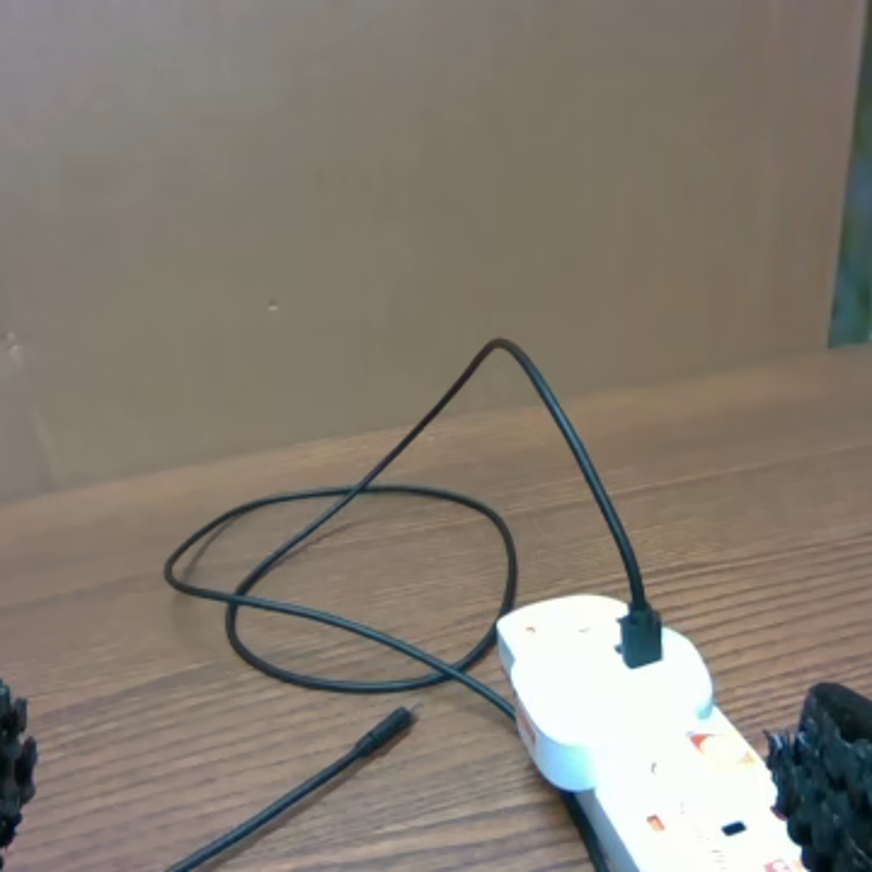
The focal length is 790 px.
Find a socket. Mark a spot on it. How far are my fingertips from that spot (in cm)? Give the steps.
Where the fingertips would meet: at (414, 722), depth ~ 9.5 cm
Socket: at (679, 819), depth ~ 25.6 cm
Forward = object depth - fingertip depth = 25.6 - 9.5 = 16.1 cm
Right of the fingertips ~ 8.7 cm
Down from the fingertips ~ 9.2 cm
Straight-line distance = sqrt(forward**2 + right**2 + down**2) = sqrt(16.1**2 + 8.7**2 + 9.2**2) = 20.5 cm
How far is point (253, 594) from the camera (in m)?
0.448
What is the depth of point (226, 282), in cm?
57.7
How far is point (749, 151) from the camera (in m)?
0.603
